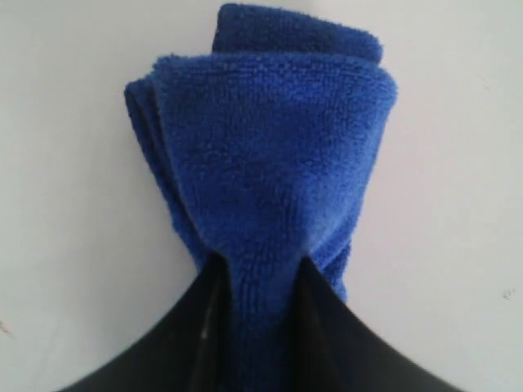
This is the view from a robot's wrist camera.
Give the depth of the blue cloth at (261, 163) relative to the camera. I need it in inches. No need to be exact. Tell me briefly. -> Roughly 4in from the viewpoint.
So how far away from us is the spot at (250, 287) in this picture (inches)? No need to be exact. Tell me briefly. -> It's 4in away.
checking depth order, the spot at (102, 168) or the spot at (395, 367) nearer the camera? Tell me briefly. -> It looks like the spot at (395, 367) is nearer.
